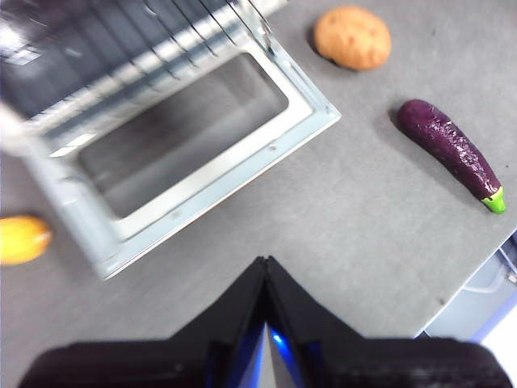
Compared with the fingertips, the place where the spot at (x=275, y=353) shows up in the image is lower.
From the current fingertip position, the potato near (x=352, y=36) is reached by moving 9.9cm right, 9.2cm up and 35.0cm forward.
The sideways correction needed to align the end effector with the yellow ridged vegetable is 23.3cm left.
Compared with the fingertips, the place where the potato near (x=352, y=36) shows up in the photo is higher.
